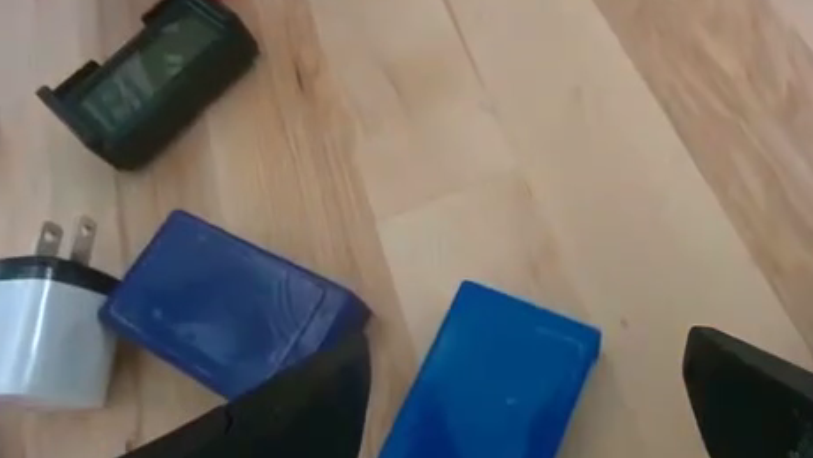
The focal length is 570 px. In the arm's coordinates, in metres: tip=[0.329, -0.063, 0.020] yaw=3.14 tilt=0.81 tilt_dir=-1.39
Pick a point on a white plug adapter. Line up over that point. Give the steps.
White plug adapter: pixel (23, 331)
Spot straight below the gripper: (543, 370)
Error right in the image ≈ -0.120 m
Error up in the image ≈ 0.011 m
Image right, in the arm's axes = (cos(yaw), sin(yaw)) = (cos(3.14), sin(3.14)) = (-1.000, 0.002)
Image up, in the arm's axes = (-sin(yaw), cos(yaw)) = (-0.002, -1.000)
Move = error right × image right + error up × image up = -0.120 × (-1.000, 0.002) + 0.011 × (-0.002, -1.000) = (0.120, -0.011) m
New position = tip + move = (0.329, -0.063) + (0.120, -0.011) = (0.449, -0.074) m
Distance to move = √(0.120² + (-0.011)²) = 0.121 m
Already lined up (within 0.02 m)? 0.121 ≥ 0.02, so no
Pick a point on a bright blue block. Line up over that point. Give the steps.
Bright blue block: pixel (476, 423)
Spot straight below the gripper: (543, 370)
Error right in the image ≈ -0.014 m
Error up in the image ≈ -0.011 m
Image right, in the arm's axes = (cos(yaw), sin(yaw)) = (cos(3.14), sin(3.14)) = (-1.000, 0.002)
Image up, in the arm's axes = (-sin(yaw), cos(yaw)) = (-0.002, -1.000)
Move = error right × image right + error up × image up = -0.014 × (-1.000, 0.002) + (-0.011) × (-0.002, -1.000) = (0.014, 0.011) m
New position = tip + move = (0.329, -0.063) + (0.014, 0.011) = (0.343, -0.052) m
Distance to move = √(0.014² + 0.011²) = 0.018 m
Already lined up (within 0.02 m)? 0.018 < 0.02, so yes
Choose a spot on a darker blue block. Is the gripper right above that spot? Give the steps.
Darker blue block: pixel (228, 305)
Spot straight below the gripper: (543, 370)
Error right in the image ≈ -0.076 m
Error up in the image ≈ 0.019 m
Image right, in the arm's axes = (cos(yaw), sin(yaw)) = (cos(3.14), sin(3.14)) = (-1.000, 0.002)
Image up, in the arm's axes = (-sin(yaw), cos(yaw)) = (-0.002, -1.000)
Move = error right × image right + error up × image up = -0.076 × (-1.000, 0.002) + 0.019 × (-0.002, -1.000) = (0.076, -0.019) m
New position = tip + move = (0.329, -0.063) + (0.076, -0.019) = (0.405, -0.082) m
Distance to move = √(0.076² + (-0.019)²) = 0.078 m
Lined up (within 0.02 m)? 0.078 ≥ 0.02, so no
